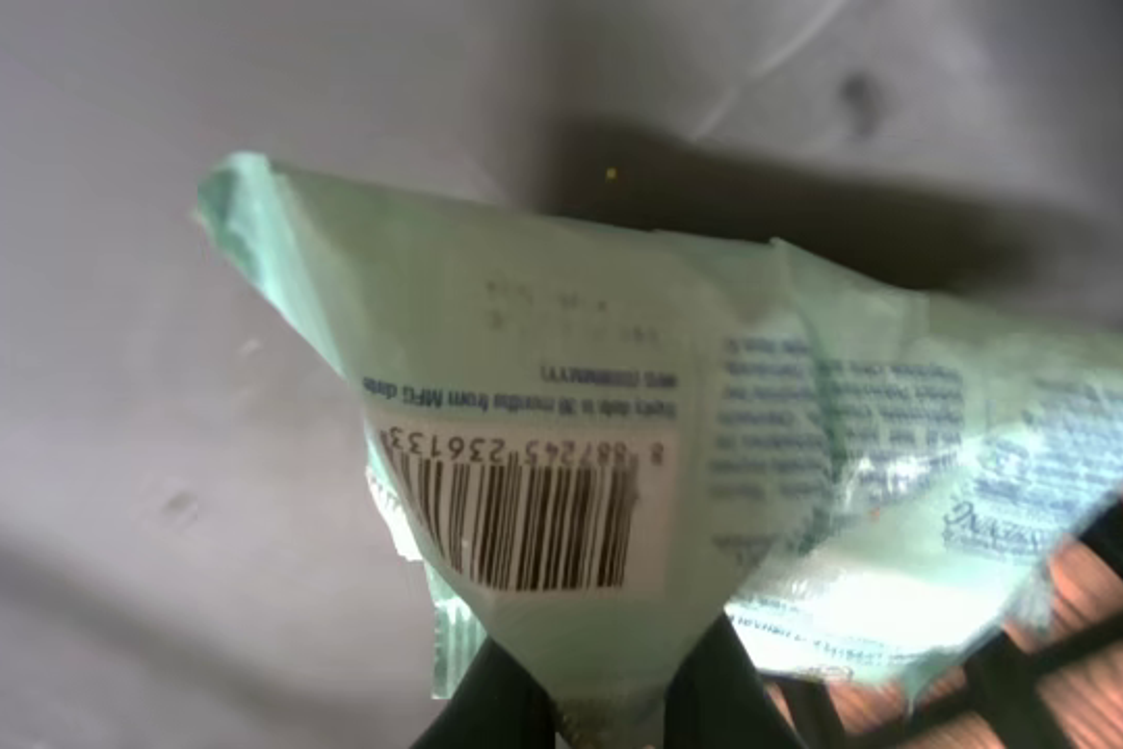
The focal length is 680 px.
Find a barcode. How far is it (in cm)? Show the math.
Location: (525, 523)
Edges: (416, 519), (630, 526)
Span in the image = sqrt((630 - 416)**2 + (526 - 519)**2) = 214 px
True span ~ 2.2 cm
Depth = focal length * true span / span in the image = 680 * 2.2 / 214 = 7.0 cm
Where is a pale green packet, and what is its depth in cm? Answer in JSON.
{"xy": [691, 423], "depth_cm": 7.8}
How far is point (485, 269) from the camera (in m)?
0.08
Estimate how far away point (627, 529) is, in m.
0.07
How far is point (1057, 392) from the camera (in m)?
0.10
